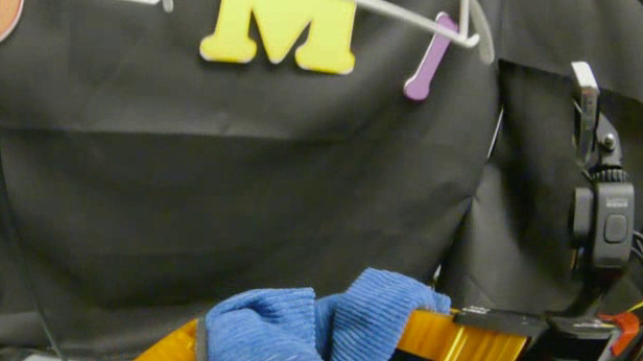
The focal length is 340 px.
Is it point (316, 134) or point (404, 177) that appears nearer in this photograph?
point (316, 134)

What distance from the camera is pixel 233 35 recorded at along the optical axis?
529 mm

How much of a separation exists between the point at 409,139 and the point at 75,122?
2.368ft

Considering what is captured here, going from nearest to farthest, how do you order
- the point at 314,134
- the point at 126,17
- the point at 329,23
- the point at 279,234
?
1. the point at 126,17
2. the point at 329,23
3. the point at 314,134
4. the point at 279,234

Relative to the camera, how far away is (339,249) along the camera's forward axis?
88.7cm

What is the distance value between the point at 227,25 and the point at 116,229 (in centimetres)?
53.0

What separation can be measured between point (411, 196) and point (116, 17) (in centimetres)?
79.7

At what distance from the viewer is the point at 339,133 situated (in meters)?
0.72

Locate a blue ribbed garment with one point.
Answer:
[283,333]

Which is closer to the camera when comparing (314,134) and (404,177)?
(314,134)

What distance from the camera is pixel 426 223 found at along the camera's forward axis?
903 mm

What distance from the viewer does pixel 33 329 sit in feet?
2.01

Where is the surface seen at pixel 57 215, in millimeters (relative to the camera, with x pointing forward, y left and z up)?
(522, 529, -88)

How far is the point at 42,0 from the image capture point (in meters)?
0.32

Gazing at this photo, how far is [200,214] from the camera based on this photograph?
0.69 m

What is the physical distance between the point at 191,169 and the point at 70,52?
0.35 m

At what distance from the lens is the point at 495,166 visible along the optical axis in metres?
0.83

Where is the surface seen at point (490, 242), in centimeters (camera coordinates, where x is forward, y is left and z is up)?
(88.2, -51.2, -19.9)
